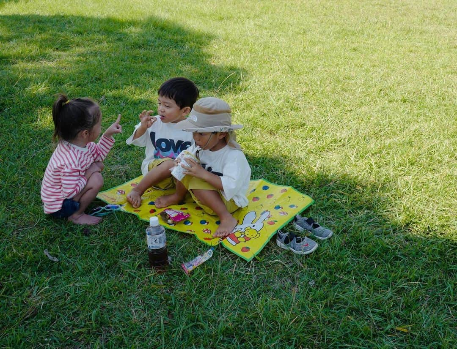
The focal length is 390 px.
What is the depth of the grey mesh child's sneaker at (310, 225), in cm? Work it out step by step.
Edge pixels: (293, 218), (332, 235)
Actual size across the view ≈ 31.9 cm
Size in the image = √((332 - 293)² + (235 - 218)²) = 43 px
Depth = focal length · actual size / size in the image = 390 · 31.9 / 43 = 289.3 cm
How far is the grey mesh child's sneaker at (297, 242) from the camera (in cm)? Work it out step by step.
Edge pixels: (276, 237), (316, 248)
Actual size across the view ≈ 29.8 cm
Size in the image = √((316 - 276)² + (248 - 237)²) = 41 px
Depth = focal length · actual size / size in the image = 390 · 29.8 / 41 = 283.5 cm
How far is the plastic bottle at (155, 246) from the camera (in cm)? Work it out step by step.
Edge pixels: (153, 216), (160, 268)
Actual size across the view ≈ 34.0 cm
Size in the image = √((160 - 153)² + (268 - 216)²) = 52 px
Depth = focal length · actual size / size in the image = 390 · 34.0 / 52 = 255.0 cm
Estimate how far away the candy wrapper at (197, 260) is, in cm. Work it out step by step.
Edge pixels: (182, 269), (214, 248)
Actual size across the view ≈ 25.8 cm
Size in the image = √((214 - 182)² + (269 - 248)²) = 38 px
Depth = focal length · actual size / size in the image = 390 · 25.8 / 38 = 264.8 cm
